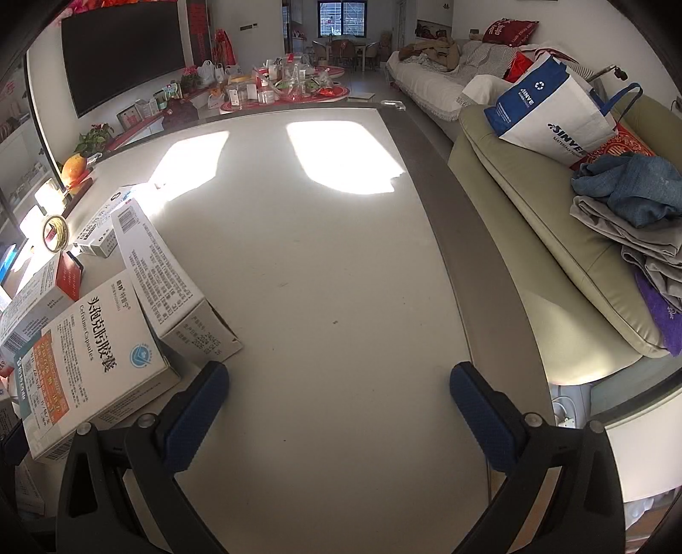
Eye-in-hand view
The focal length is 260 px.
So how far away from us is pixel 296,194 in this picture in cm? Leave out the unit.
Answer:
19.3
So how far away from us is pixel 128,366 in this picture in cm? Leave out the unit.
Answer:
8.5
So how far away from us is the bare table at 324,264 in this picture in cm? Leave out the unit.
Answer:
15.0
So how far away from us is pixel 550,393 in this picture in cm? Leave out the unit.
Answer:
9.7
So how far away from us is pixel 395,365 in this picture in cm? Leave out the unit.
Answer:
11.4
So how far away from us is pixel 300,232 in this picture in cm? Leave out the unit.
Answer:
16.6
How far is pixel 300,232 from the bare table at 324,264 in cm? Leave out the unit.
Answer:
3.2
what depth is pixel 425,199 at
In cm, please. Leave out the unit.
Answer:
19.0
